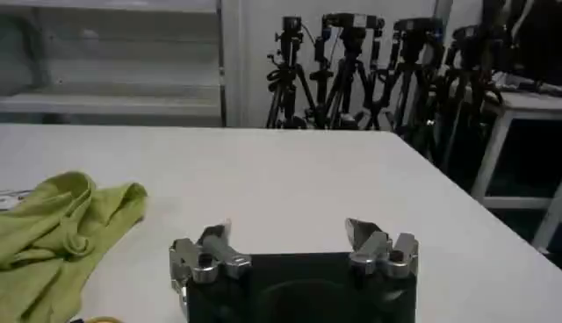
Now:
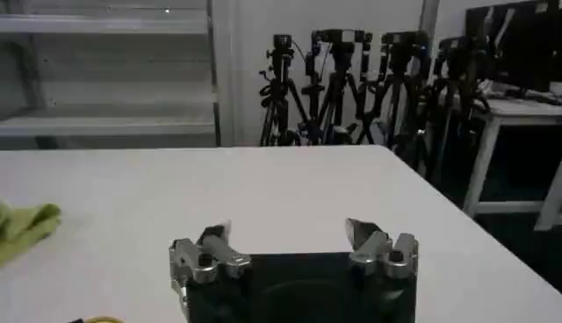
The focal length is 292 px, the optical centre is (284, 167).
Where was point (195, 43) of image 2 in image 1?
[203, 23]
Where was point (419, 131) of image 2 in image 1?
[428, 121]
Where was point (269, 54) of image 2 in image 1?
[277, 37]
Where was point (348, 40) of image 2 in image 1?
[359, 26]
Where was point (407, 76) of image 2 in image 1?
[419, 65]
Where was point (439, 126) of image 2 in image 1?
[448, 119]
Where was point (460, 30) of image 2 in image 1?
[476, 18]
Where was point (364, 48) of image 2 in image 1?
[376, 35]
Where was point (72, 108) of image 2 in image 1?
[77, 86]
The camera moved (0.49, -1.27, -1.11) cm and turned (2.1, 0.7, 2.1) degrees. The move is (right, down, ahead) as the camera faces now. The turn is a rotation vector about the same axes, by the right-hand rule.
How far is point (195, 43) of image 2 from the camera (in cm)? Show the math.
Match in image 1: (203, 23)
Lens distortion: small
Without the rotation = (203, 23) rotated by (-2.1, -0.7, -2.1) degrees = (196, 39)
Parallax in y = 39 - 43 = -4 px, too small to triangulate
Depth by eye ≈ 136.6 cm
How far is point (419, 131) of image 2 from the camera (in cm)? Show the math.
Match in image 1: (428, 121)
Lens distortion: small
Without the rotation = (428, 121) rotated by (-2.1, -0.7, -2.1) degrees = (421, 127)
Parallax in y = 127 - 131 = -4 px, too small to triangulate
Depth by eye ≈ 120.6 cm
